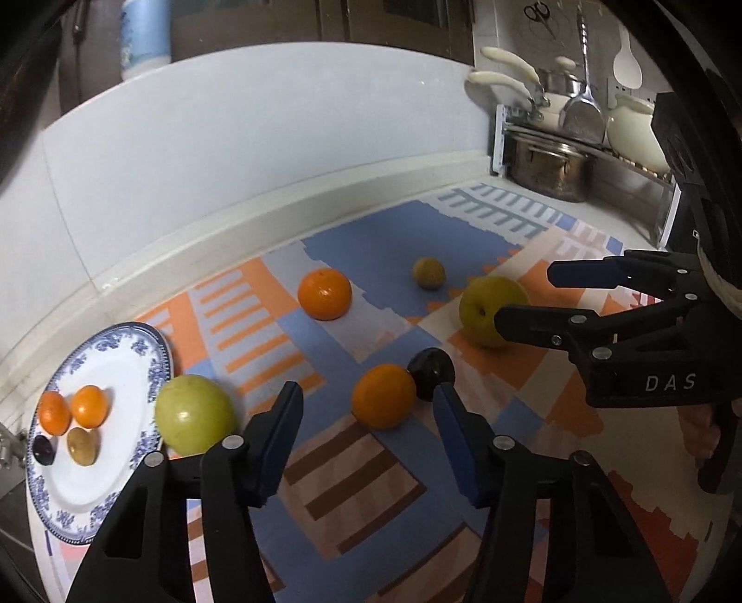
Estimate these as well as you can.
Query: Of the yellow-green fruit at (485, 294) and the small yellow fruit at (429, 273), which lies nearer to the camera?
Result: the yellow-green fruit
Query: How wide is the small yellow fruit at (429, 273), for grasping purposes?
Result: 1.1 inches
